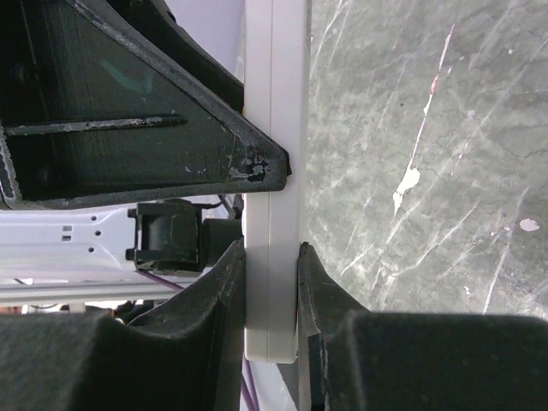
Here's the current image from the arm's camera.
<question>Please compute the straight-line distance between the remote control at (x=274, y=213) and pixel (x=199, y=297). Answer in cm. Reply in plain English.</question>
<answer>Around 4.3 centimetres.</answer>
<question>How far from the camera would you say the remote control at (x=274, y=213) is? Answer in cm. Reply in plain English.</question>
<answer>Roughly 12.4 centimetres from the viewpoint.</answer>
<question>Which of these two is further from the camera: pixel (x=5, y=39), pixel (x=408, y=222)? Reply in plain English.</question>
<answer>Pixel (x=408, y=222) is more distant.</answer>
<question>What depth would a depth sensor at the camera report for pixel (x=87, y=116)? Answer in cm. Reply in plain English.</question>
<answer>Depth: 11.6 centimetres.</answer>
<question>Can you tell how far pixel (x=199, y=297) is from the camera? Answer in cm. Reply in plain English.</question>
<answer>Pixel (x=199, y=297) sits about 9.0 centimetres away.</answer>
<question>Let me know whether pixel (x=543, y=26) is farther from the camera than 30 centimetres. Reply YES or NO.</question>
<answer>NO.</answer>
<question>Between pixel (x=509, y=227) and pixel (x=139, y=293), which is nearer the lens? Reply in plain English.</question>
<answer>The nearer one is pixel (x=509, y=227).</answer>
